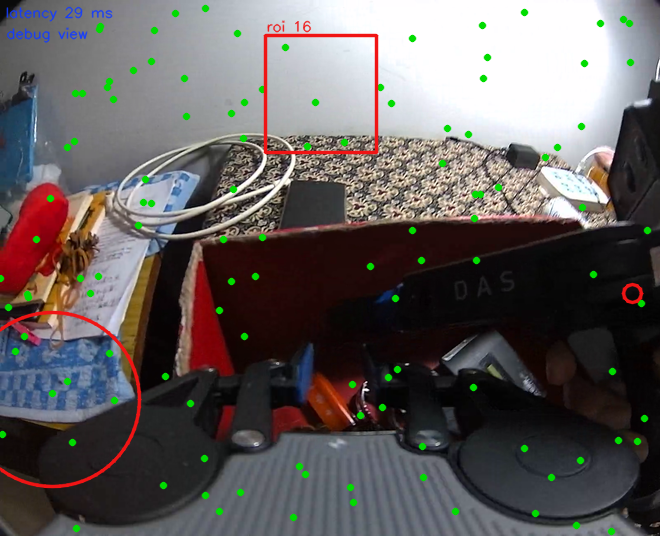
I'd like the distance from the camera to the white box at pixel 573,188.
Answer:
The depth is 0.426 m.
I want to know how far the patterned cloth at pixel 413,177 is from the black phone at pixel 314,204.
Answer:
That's roughly 0.171 m.
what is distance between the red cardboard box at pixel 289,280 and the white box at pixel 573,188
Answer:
It comes to 0.547 m.
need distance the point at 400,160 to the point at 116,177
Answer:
roughly 0.537 m
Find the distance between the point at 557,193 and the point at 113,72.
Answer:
Somewhere around 0.783 m.
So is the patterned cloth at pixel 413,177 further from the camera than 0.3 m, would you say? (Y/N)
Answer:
Y.
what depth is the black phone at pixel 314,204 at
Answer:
Roughly 0.350 m from the viewpoint.
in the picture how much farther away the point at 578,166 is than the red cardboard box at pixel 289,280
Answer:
The point at 578,166 sits 0.272 m further back.
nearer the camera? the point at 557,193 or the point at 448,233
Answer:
The point at 448,233, by the look of it.
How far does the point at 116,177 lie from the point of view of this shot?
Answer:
0.465 m from the camera.
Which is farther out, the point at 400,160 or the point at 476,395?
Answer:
The point at 400,160 sits farther back.
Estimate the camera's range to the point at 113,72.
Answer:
About 0.320 m.
